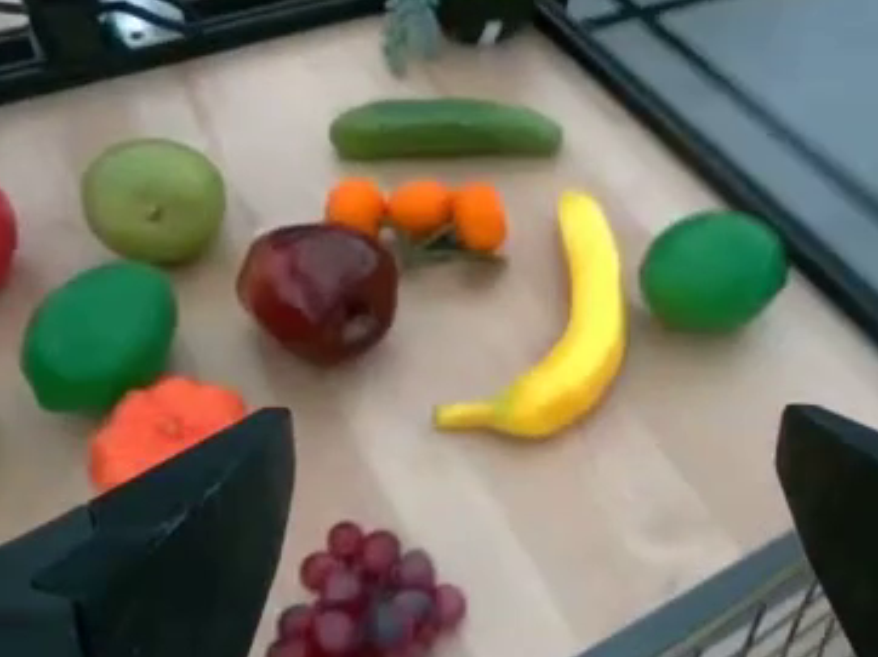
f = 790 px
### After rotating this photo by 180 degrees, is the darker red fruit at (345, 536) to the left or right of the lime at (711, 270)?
right

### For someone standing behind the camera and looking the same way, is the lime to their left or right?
right

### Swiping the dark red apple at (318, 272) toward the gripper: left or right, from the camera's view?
right

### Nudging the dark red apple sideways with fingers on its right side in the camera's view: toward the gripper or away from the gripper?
away from the gripper

